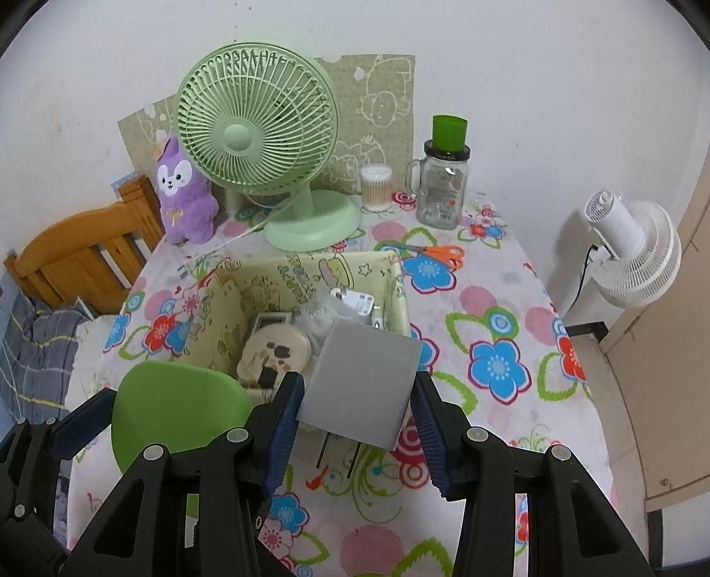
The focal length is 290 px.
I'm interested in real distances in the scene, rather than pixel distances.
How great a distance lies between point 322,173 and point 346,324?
49.9 centimetres

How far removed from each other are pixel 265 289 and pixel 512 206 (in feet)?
1.937

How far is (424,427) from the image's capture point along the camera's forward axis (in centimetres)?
9.1

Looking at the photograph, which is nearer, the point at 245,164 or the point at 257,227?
the point at 245,164

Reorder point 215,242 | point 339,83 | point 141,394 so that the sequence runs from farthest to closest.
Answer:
point 215,242
point 339,83
point 141,394

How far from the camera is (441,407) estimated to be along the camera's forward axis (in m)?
0.090

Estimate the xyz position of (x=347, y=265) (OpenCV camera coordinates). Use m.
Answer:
(-0.008, -0.023, 0.300)

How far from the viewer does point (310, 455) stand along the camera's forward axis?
247 mm

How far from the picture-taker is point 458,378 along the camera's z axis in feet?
0.959

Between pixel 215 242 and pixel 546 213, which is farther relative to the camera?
pixel 546 213

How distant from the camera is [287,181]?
35.2cm

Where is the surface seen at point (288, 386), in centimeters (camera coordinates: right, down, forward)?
(-2.5, 3.6, 10.3)

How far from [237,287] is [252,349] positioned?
7.8 cm

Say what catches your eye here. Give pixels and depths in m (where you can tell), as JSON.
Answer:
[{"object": "white fan", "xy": [632, 252]}, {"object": "beige case", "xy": [275, 351], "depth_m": 0.286}, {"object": "bin", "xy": [397, 285], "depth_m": 0.262}, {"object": "grey square block", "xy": [364, 384], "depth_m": 0.105}]

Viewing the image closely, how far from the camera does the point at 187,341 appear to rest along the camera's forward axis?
0.230 meters

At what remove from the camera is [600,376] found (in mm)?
937

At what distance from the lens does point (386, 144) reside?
0.505 metres

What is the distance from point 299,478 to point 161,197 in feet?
1.727
